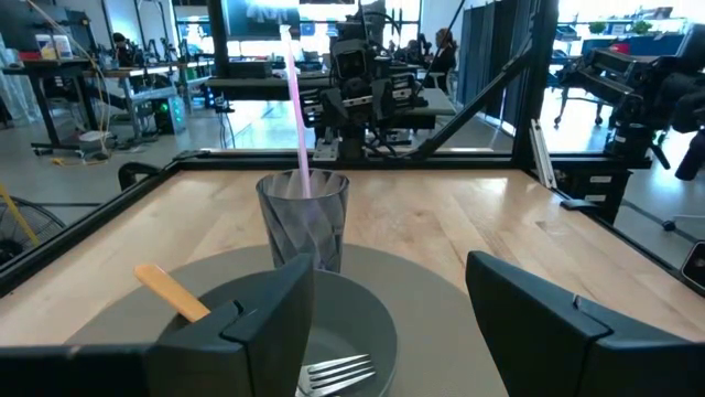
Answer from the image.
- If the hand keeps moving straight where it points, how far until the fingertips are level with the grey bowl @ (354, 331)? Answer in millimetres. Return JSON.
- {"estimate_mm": 144}
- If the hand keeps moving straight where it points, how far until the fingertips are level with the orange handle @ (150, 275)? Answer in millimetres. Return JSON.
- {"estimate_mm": 129}
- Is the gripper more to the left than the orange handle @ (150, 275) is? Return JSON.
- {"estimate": false}
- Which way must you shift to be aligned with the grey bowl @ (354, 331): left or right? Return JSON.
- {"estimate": "left"}
